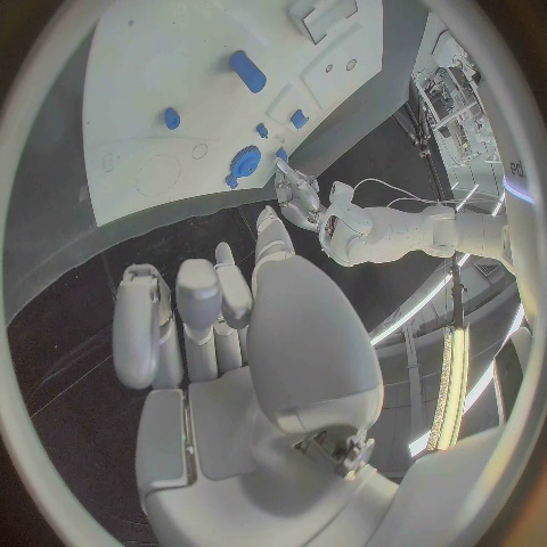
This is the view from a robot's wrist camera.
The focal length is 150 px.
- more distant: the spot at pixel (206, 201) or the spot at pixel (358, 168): The spot at pixel (358, 168).
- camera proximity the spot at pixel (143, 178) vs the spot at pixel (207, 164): The spot at pixel (143, 178).
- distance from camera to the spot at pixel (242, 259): 89.5 centimetres.
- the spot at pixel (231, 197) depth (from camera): 37.0 centimetres.
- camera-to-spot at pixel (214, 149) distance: 19.4 centimetres.
